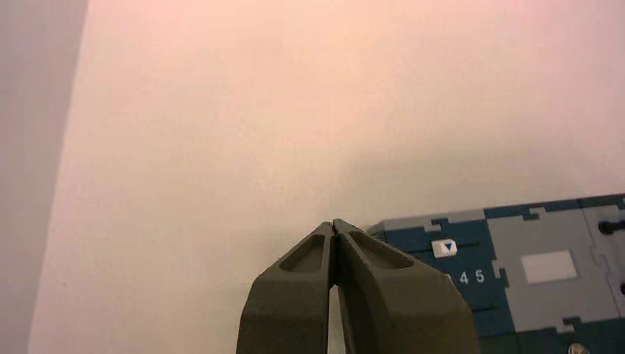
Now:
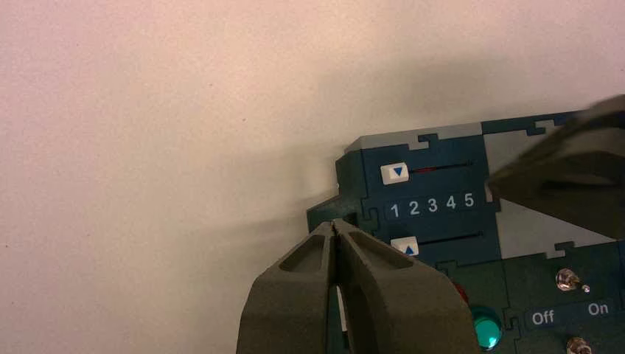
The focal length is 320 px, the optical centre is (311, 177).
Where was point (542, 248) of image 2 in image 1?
[552, 322]
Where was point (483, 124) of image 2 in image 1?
[485, 210]
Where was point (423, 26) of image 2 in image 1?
[435, 127]
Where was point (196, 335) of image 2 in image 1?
out of view
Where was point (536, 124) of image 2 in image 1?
[530, 210]
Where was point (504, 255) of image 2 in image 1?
[517, 328]
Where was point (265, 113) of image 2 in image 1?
[303, 188]
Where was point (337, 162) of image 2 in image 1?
hidden
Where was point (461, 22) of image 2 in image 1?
[466, 126]
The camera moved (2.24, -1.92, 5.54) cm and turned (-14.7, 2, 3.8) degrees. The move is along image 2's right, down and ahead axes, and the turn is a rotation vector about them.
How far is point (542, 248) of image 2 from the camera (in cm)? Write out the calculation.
In image 1: (552, 322)
Lens distortion: small
Corrected for the turn = (552, 322) rotated by (14.7, -2, -3.8) degrees = (525, 215)
Shift in y = 215 - 248 = -33 px
Pixels from centre = 215 - 177 = 38 px
Depth = (focal length · move down - pixels from centre · move ahead) / shift = (320 · (-1.92) - 38 · 5.54) / (-33) = (-614.4 - 210.52) / (-33) = -824.92 / (-33) = 25.0 cm
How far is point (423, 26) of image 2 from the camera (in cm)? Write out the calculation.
In image 1: (435, 127)
Lens distortion: small
Corrected for the turn = (435, 127) rotated by (14.7, -2, -3.8) degrees = (425, 30)
Shift in y = 30 - 26 = 4 px, too small to triangulate
Depth ≈ 35.4 cm
